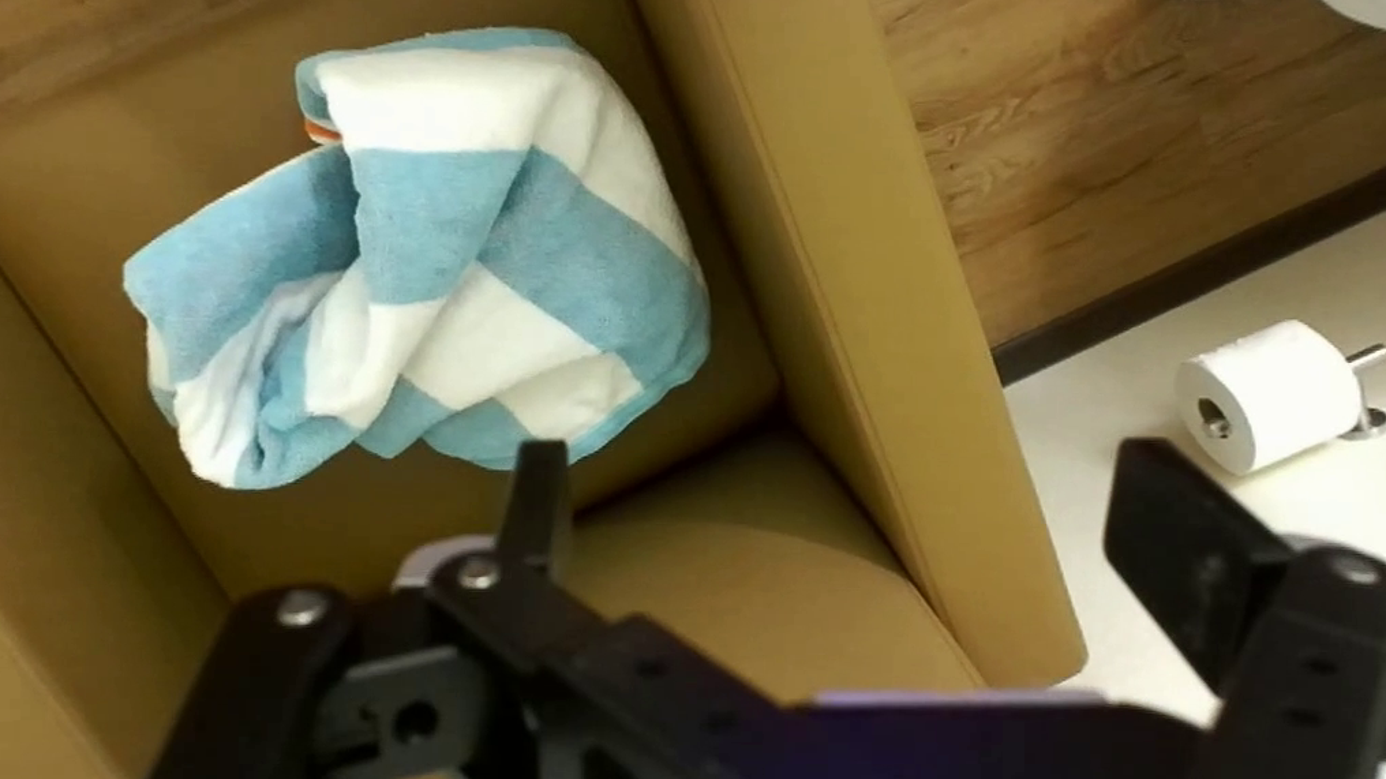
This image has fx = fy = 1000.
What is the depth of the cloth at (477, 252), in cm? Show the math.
Physical size: about 38.9 cm
Edge pixels: (137, 311), (681, 217)
Size in pixels = sqrt((681 - 137)^2 + (311 - 217)^2) = 552 px
Depth = focal length * physical size / size in pixels = 1000 * 38.9 / 552 = 70.5 cm
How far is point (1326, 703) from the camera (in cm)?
8.7
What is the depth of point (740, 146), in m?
0.643
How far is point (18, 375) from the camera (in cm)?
75.7
